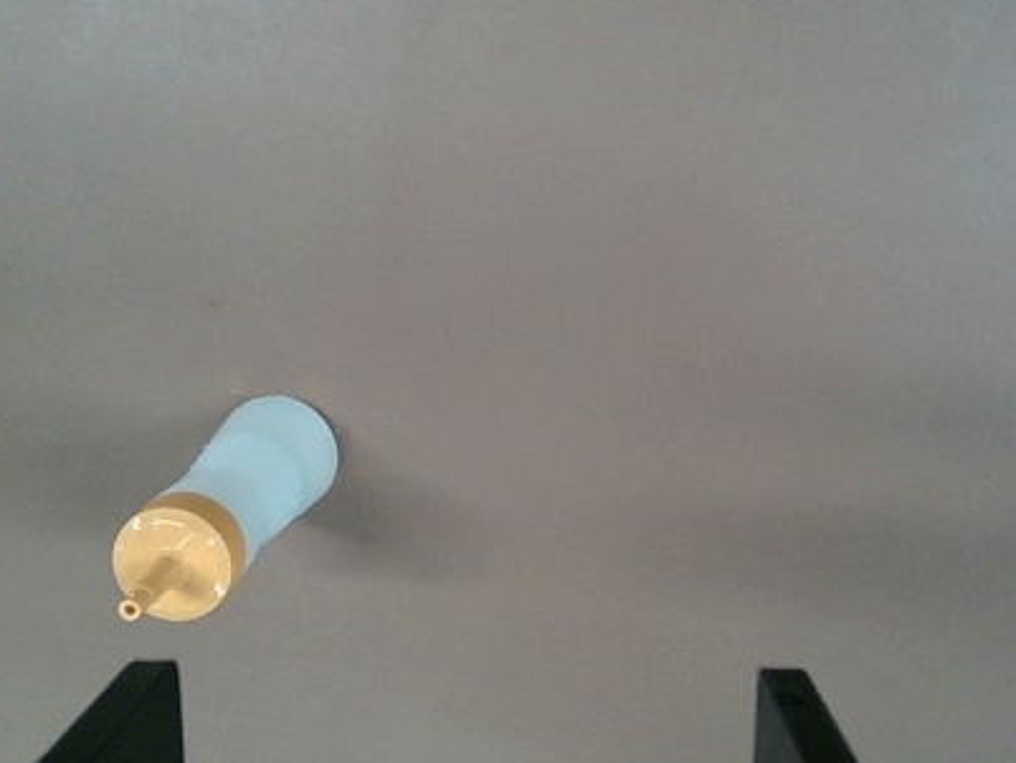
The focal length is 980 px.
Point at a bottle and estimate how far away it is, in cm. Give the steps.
Pixel: (231, 508)
Opposite edges: (183, 477), (260, 550)
Span in pixels = √((260 − 183)² + (550 − 477)²) = 106 px
Real span ≈ 4.9 cm
Depth = focal length × real span ÷ span in pixels = 980 × 4.9 ÷ 106 = 45.3 cm
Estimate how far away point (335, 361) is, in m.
0.564
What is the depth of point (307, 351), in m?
0.563
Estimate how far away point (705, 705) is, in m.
0.595
